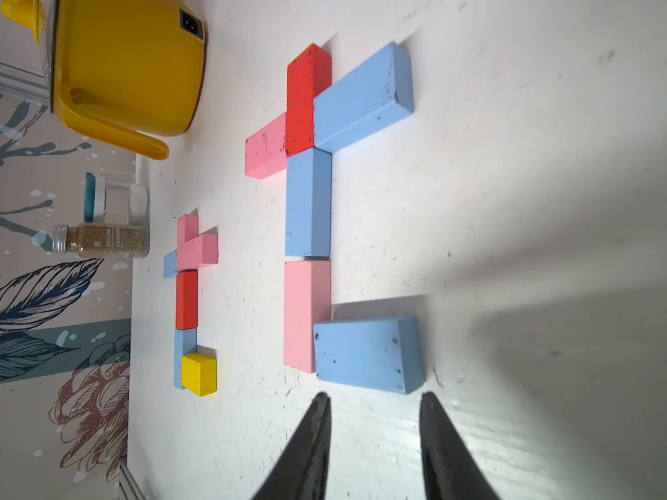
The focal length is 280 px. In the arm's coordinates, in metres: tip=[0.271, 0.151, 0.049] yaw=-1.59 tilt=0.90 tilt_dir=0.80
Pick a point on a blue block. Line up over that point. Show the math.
Blue block: pixel (366, 353)
Where the gripper would land: (435, 378)
Error right in the picture ~ -0.027 m
Error up in the picture ~ 0.008 m
Picture right, in the arm's axes = (cos(yaw), sin(yaw)) = (cos(-1.59), sin(-1.59)) = (-0.019, -1.000)
Picture up, in the arm's axes = (-sin(yaw), cos(yaw)) = (1.000, -0.019)
Move = error right * picture right + error up * picture up = -0.027 * (-0.019, -1.000) + 0.008 * (1.000, -0.019) = (0.009, 0.027) m
Target = tip + move = (0.271, 0.151) + (0.009, 0.027) = (0.280, 0.178) m
Length of the move = sqrt(0.009**2 + 0.027**2) = 0.028 m
Lined up before the move (within 0.02 m)? 0.028 >= 0.02, so no
